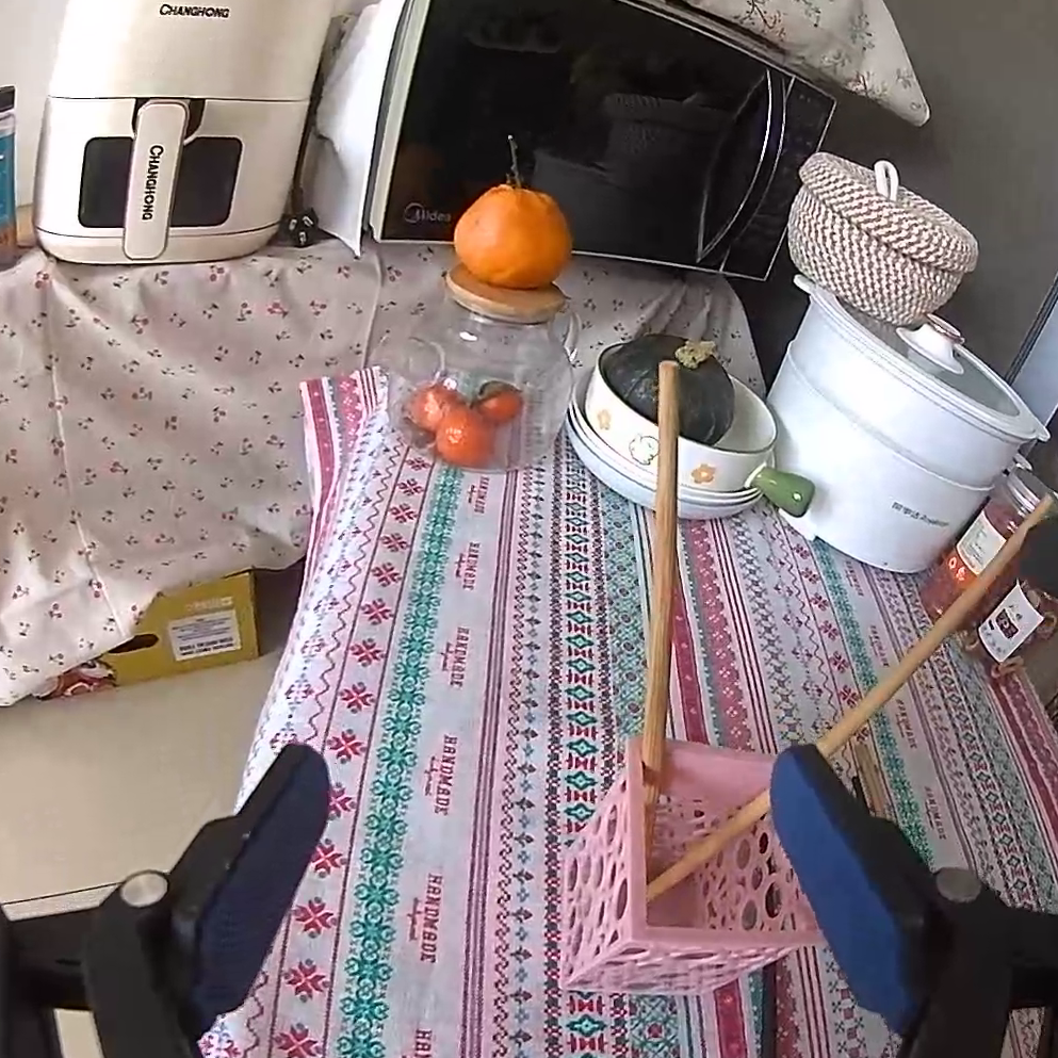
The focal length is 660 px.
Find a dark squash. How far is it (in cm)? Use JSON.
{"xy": [627, 364], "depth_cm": 44.2}
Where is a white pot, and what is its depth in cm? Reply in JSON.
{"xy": [916, 389], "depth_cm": 39.2}
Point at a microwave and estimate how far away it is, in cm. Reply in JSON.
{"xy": [668, 129], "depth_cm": 47.2}
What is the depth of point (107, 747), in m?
0.528
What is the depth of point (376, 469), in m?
0.431
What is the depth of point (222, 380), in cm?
48.8
